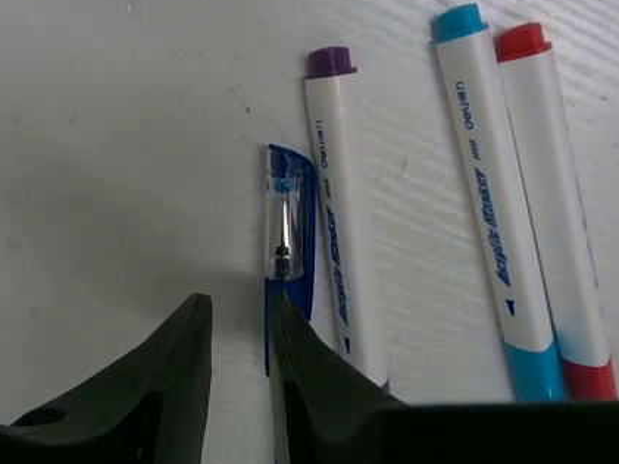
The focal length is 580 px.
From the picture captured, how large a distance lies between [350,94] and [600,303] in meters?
0.091

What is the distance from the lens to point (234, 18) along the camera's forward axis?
144mm

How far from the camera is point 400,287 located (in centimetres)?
16.5

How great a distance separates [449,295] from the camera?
0.166 m

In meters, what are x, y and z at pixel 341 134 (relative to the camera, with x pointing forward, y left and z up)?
(0.151, -0.008, 0.025)

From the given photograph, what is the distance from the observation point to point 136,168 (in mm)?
152

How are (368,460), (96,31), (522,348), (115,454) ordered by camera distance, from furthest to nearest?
(522,348), (96,31), (115,454), (368,460)

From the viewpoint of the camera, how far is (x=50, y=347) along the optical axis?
16.4cm

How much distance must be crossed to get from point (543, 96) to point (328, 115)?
0.171 feet

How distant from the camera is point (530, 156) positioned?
5.88 inches

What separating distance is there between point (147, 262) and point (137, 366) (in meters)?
0.069

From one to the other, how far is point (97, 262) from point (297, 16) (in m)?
0.085

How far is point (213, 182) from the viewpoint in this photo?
154 mm

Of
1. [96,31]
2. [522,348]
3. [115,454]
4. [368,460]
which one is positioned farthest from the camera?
[522,348]

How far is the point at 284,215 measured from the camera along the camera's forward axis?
6.11 inches

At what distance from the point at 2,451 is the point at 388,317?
0.443 feet

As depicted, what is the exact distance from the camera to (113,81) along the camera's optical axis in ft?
0.480

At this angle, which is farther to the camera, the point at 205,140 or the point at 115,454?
the point at 205,140

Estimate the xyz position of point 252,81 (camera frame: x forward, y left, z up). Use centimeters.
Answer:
(14.8, 1.5, 3.9)

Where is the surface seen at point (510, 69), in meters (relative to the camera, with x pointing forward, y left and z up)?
(0.144, -0.048, 0.039)

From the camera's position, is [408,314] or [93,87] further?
[408,314]

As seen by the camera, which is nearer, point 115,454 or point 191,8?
point 115,454

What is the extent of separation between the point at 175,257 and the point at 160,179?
2.2cm
